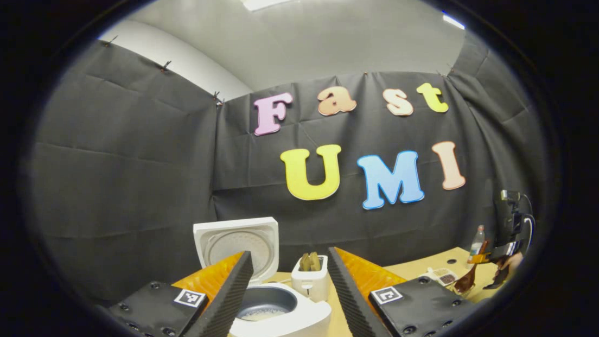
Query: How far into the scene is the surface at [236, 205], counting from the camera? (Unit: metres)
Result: 1.046 metres
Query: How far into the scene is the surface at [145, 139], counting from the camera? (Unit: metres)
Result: 0.634 metres
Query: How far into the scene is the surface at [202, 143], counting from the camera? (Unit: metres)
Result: 1.113 metres
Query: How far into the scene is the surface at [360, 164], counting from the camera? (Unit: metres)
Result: 0.887 metres
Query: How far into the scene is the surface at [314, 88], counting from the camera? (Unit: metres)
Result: 1.110 metres
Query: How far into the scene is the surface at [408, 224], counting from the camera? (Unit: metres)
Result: 0.723 metres
